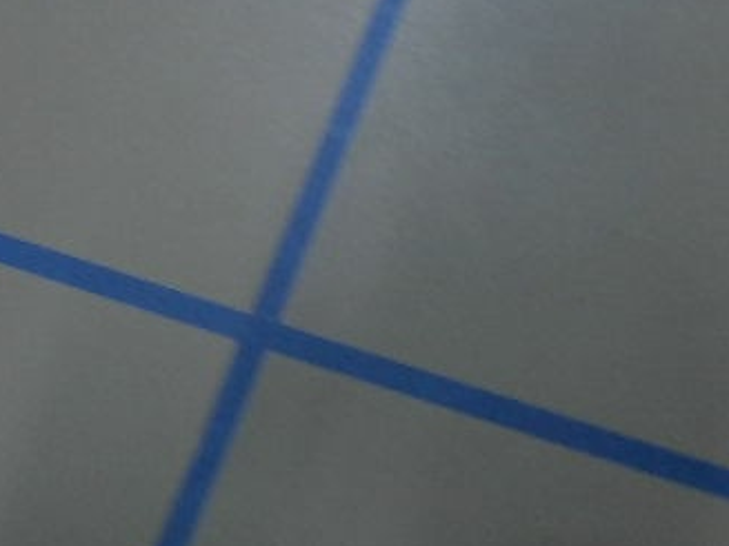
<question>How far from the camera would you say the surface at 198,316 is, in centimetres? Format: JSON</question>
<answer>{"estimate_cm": 33.6}</answer>
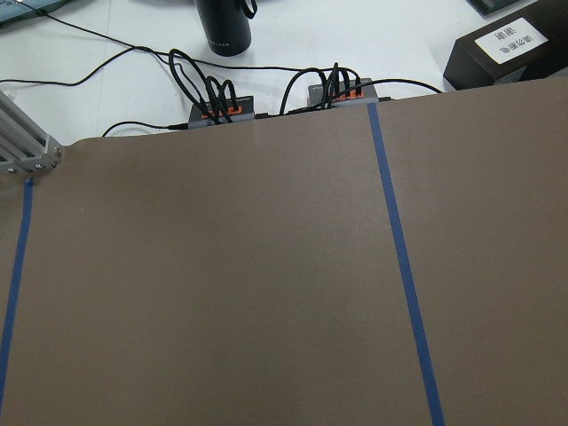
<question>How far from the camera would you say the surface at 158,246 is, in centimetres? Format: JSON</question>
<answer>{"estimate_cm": 42.8}</answer>
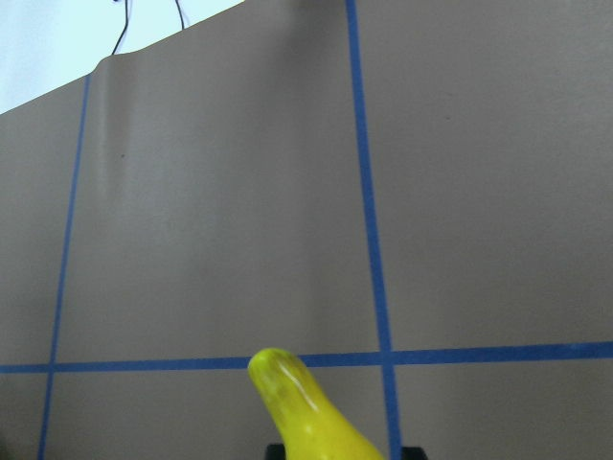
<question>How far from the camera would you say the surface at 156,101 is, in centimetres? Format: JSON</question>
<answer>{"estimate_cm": 54.0}</answer>
